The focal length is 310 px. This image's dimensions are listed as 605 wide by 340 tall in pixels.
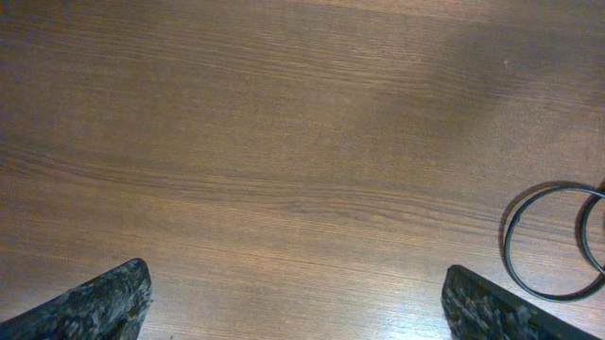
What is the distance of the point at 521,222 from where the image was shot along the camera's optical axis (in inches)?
15.17

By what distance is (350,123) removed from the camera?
396mm

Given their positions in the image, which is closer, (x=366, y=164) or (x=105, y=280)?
(x=105, y=280)

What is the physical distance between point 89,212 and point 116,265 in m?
0.079

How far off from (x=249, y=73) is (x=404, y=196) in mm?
256

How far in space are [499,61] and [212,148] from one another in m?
0.390

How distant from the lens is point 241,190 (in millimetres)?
395

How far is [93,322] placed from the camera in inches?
2.69

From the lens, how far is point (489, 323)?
7.5cm

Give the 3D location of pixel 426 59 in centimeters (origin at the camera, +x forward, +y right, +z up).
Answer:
(39.7, 16.0, 14.5)

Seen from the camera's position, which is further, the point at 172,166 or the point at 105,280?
the point at 172,166

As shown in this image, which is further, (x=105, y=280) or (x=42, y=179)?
(x=42, y=179)

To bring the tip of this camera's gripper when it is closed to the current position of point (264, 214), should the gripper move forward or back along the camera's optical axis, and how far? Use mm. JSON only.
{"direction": "forward", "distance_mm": 298}

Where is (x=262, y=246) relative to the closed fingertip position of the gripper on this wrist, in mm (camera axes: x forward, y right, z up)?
(296, -51, -64)

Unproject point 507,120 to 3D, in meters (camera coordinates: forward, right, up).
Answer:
(0.391, 0.262, 0.065)

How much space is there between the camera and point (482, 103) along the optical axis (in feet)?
1.289

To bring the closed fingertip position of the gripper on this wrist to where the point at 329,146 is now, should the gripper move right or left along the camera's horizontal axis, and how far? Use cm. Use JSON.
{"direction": "right", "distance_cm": 3.4}

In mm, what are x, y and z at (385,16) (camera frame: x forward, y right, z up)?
(401, 107, 202)

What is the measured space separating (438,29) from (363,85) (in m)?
0.123

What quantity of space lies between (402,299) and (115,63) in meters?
0.484

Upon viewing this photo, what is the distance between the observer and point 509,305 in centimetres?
6.9

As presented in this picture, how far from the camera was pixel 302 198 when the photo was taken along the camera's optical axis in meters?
0.393

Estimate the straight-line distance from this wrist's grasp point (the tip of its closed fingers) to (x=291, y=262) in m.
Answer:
0.306

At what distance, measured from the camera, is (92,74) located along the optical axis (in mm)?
406

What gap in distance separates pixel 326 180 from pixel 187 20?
0.926 ft
